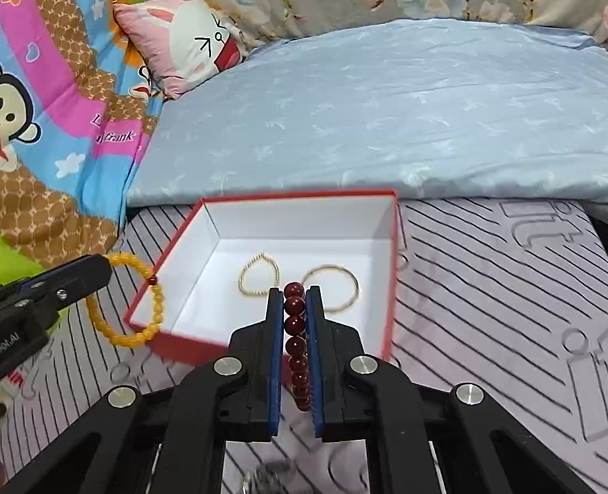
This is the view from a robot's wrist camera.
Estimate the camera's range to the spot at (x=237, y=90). roughly 29.9 inches
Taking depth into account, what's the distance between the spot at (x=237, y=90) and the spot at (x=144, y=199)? roughly 16.0 inches
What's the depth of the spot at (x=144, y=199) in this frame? roughly 20.0 inches
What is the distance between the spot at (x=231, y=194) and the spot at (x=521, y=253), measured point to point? roughly 14.6 inches
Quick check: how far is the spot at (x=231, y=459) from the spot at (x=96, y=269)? roughly 7.3 inches
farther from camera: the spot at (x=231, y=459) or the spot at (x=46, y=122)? the spot at (x=46, y=122)
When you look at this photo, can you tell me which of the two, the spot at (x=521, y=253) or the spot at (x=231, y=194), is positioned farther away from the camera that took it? the spot at (x=231, y=194)
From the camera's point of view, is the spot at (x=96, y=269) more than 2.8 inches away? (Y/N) Y
